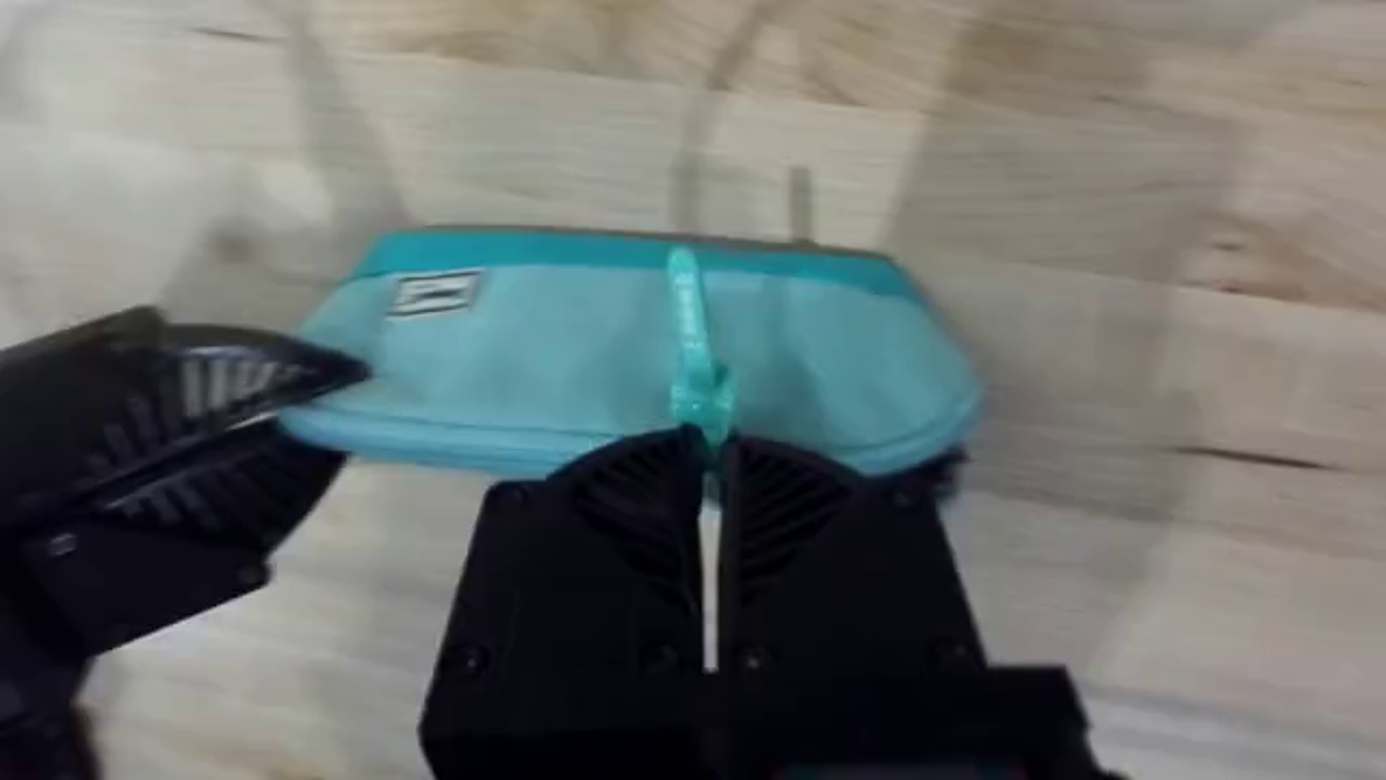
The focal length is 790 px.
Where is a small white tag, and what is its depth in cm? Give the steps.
Pixel: (429, 293)
Edge pixels: (397, 297), (475, 289)
Apparent size = √((475 - 397)² + (297 - 289)²) = 78 px
Real size ≈ 2.8 cm
Depth = focal length × real size / apparent size = 790 × 2.8 / 78 = 28.4 cm
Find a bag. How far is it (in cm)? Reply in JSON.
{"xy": [551, 343], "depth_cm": 25.4}
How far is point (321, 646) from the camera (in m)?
0.411
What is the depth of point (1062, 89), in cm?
25.8
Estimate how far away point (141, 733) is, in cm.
46.4
